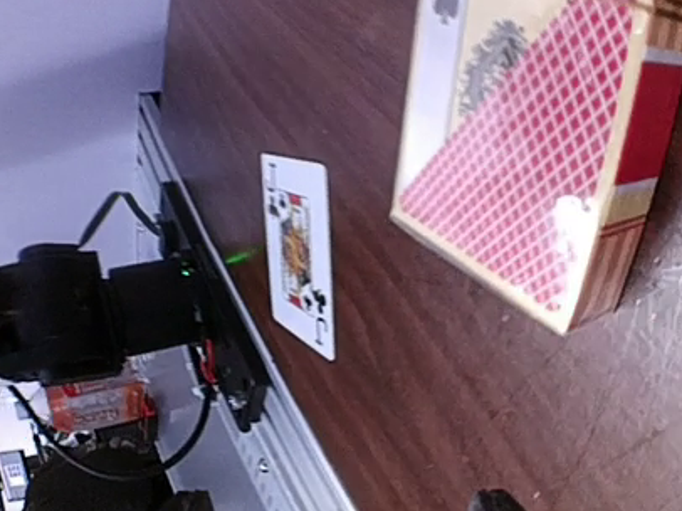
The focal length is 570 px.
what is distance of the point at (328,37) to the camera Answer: 8.2 inches.
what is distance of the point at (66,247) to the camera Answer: 13.1 inches.
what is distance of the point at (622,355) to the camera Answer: 4.9 inches.
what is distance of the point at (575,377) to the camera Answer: 5.4 inches.
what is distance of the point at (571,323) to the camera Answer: 4.5 inches.
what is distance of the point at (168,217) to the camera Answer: 17.1 inches.
